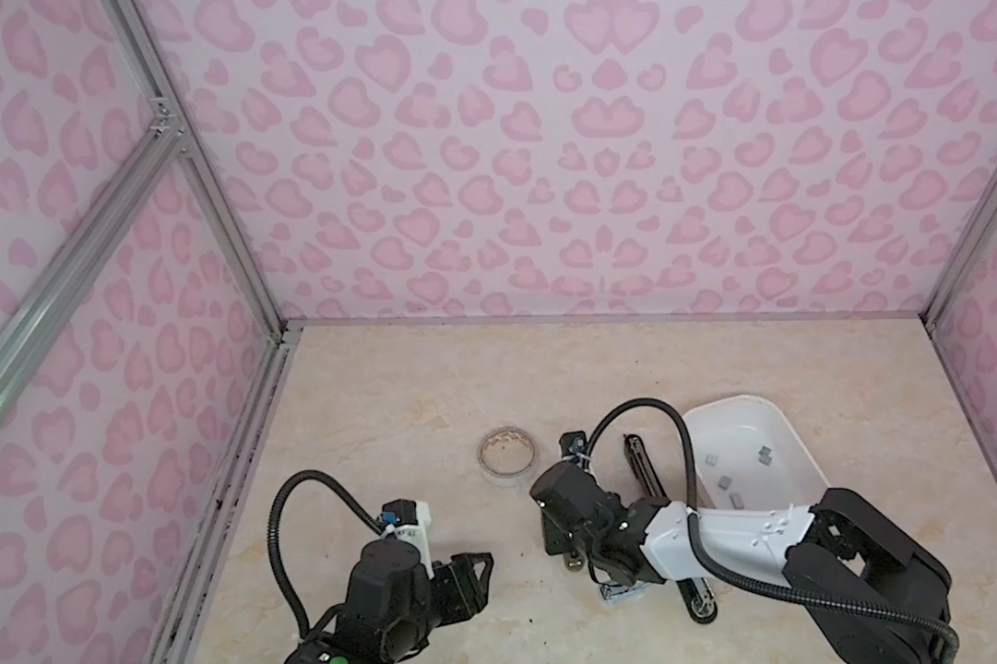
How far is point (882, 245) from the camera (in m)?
1.156
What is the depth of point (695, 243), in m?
1.146
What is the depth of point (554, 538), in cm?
85.1
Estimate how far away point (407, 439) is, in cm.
107.8
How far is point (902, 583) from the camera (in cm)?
52.8
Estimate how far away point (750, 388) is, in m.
1.138
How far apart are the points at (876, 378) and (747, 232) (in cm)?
32.4
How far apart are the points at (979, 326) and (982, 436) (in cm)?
18.3
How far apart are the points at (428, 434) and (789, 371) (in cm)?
60.3
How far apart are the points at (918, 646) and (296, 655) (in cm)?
51.1
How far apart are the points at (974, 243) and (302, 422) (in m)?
1.119
